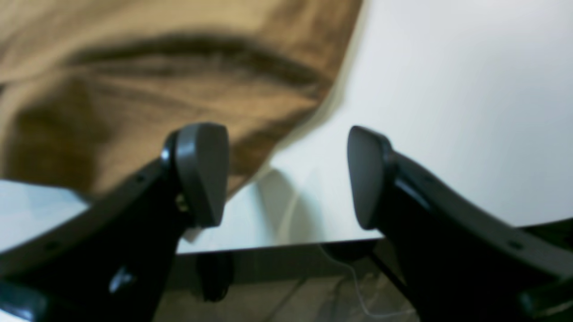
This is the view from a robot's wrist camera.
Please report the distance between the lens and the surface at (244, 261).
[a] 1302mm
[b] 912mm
b
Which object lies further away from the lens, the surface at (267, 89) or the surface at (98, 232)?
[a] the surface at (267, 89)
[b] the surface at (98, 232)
a
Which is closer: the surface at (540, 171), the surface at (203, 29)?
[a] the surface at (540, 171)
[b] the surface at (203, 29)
b
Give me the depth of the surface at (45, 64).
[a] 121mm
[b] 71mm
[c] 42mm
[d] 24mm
a
